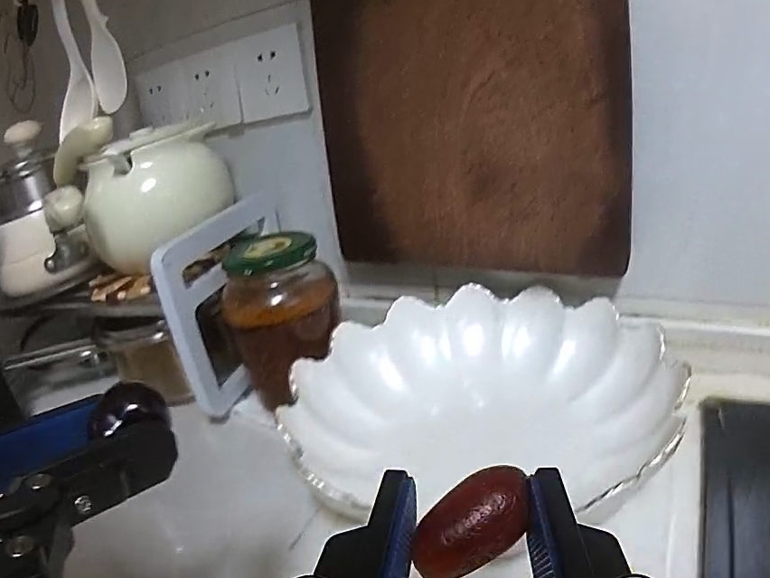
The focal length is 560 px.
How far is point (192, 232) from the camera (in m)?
0.42
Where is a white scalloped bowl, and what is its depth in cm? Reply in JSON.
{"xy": [444, 392], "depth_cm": 46.8}
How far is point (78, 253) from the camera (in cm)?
49.0
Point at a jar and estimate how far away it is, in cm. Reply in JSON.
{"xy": [278, 298], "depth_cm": 42.2}
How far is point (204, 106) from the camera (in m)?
0.52
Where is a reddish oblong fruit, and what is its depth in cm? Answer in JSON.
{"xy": [479, 518], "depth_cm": 11.1}
